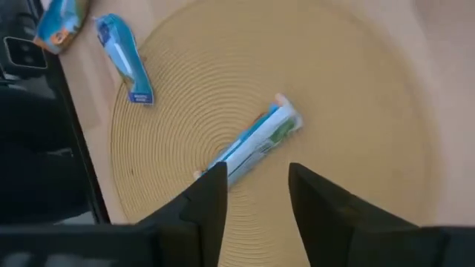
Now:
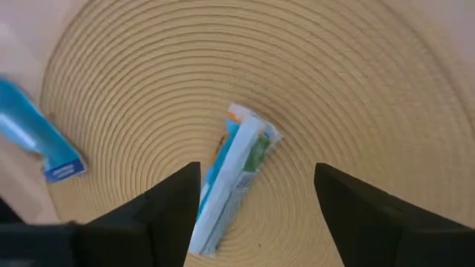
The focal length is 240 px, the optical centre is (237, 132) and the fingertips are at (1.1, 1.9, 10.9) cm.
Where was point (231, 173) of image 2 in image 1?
[261, 137]
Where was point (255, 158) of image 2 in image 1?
[281, 133]
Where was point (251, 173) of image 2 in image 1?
[273, 142]
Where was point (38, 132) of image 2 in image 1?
[134, 65]
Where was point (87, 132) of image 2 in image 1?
[164, 79]
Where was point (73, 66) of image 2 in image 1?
[178, 32]
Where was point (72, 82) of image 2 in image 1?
[172, 41]
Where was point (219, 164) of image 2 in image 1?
[253, 129]
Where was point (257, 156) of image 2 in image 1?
[282, 132]
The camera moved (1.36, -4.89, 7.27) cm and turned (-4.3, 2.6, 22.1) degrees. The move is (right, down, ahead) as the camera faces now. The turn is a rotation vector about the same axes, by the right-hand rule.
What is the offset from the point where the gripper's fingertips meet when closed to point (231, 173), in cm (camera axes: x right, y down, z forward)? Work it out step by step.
In image 1: (261, 137)
Lens distortion: small
Without the rotation = (261, 137) rotated by (4.3, -2.6, -22.1) degrees = (247, 112)
Disparity in y = 112 − 173 = -61 px
Pixels from centre = 112 − 132 = -20 px
Depth = (focal length × move down − pixels from centre × move ahead) / disparity = (240 × (-4.89) − (-20) × 7.27) / (-61) = (-1173.6 − (-145.4)) / (-61) = -1028.2 / (-61) = 16.9 cm
Right of the camera = (x − centre x) × depth / focal length = (231 − 237) × 16.9 / 240 = -0.4 cm
Down from the camera = (y − centre y) × depth / focal length = (173 − 132) × 16.9 / 240 = 2.9 cm
From the fingertips = (right, down, depth) − fingertips = (-0.4, 2.9, 16.9) − (1.1, 1.9, 10.9) = (-1.5, 1.0, 6.0) cm
Would the fingertips close on that exact spot? no
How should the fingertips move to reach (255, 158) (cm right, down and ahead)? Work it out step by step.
In image 1: (281, 133)
Lens distortion: small
Without the rotation = (281, 133) rotated by (4.3, -2.6, -22.1) degrees = (264, 101)
Disparity in y = 101 − 158 = -57 px
Pixels from centre = 101 − 132 = -31 px
Depth = (focal length × move down − pixels from centre × move ahead) / disparity = (240 × (-4.89) − (-31) × 7.27) / (-57) = (-1173.6 − (-225.37)) / (-57) = -948.23 / (-57) = 16.6 cm
Right of the camera = (x − centre x) × depth / focal length = (255 − 237) × 16.6 / 240 = 1.2 cm
Down from the camera = (y − centre y) × depth / focal length = (158 − 132) × 16.6 / 240 = 1.8 cm
From the fingertips = (right, down, depth) − fingertips = (1.2, 1.8, 16.6) − (1.1, 1.9, 10.9) = (0.1, -0.1, 5.7) cm
Would the fingertips close on that exact spot? no
